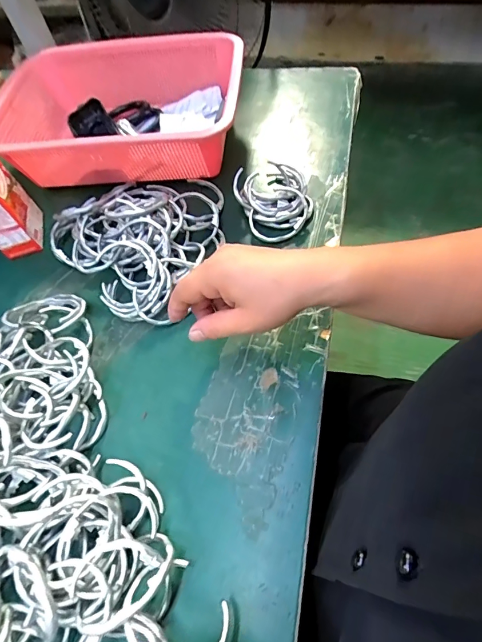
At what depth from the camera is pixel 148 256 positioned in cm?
39.1

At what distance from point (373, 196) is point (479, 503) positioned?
4.698 ft

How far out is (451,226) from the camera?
137.6 cm

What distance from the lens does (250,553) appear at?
0.28 m

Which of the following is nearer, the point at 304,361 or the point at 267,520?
the point at 267,520

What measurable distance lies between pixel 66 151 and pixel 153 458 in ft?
1.15

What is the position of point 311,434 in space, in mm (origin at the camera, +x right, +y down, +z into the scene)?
(58, 93, 311)

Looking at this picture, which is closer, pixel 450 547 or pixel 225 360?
pixel 450 547

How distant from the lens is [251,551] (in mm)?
276

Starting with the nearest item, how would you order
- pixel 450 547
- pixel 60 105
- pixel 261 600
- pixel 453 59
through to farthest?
pixel 450 547 → pixel 261 600 → pixel 60 105 → pixel 453 59

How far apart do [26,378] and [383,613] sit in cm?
31.2

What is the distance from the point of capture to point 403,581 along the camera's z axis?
161 millimetres

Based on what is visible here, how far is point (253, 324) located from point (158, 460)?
138 millimetres

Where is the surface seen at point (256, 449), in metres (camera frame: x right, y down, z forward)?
(0.013, 0.104, 0.312)

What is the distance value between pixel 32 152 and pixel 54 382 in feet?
0.88

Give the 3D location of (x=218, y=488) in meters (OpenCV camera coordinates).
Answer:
(-0.016, 0.130, 0.301)

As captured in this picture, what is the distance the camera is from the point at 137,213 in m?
0.41

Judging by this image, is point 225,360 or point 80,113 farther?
point 80,113

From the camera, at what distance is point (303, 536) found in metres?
0.28

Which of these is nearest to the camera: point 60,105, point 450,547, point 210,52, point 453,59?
point 450,547

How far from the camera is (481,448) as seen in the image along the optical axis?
161mm

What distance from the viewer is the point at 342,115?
51.6 centimetres

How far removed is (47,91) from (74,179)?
174 mm
